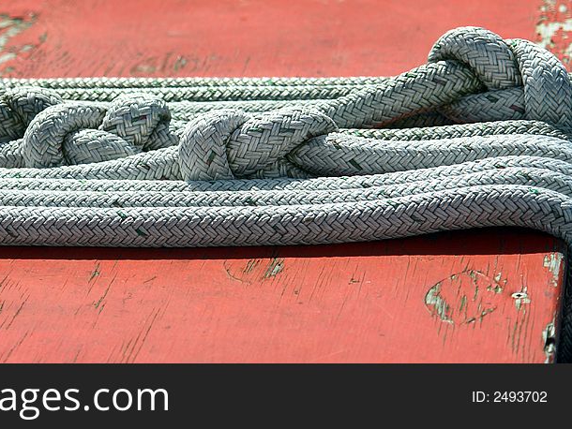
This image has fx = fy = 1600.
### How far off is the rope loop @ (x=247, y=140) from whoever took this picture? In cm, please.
81.0 centimeters.

